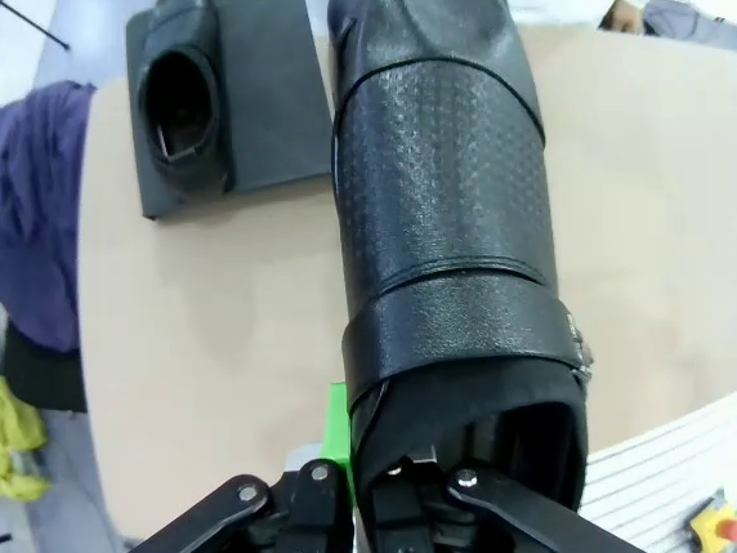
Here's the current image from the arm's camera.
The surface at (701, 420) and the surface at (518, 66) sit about 76.5 centimeters from each other.
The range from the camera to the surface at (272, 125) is 46.1 centimeters.
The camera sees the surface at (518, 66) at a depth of 15.0 centimeters.
